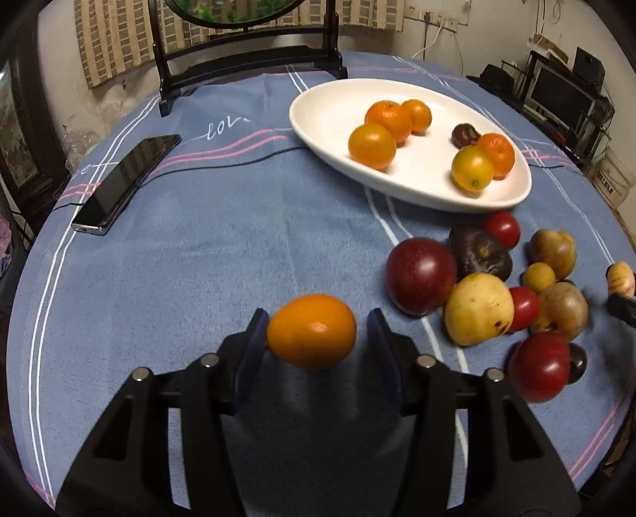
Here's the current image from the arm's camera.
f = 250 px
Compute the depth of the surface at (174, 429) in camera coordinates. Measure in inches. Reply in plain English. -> The distance between the camera and the surface at (174, 429) comes out to 3.3 in.
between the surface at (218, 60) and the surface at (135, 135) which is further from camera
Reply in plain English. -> Depth comparison of the surface at (218, 60) and the surface at (135, 135): the farther is the surface at (218, 60).
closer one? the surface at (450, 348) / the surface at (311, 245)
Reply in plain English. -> Between the surface at (311, 245) and the surface at (450, 348), the nearer to the camera turns out to be the surface at (450, 348).
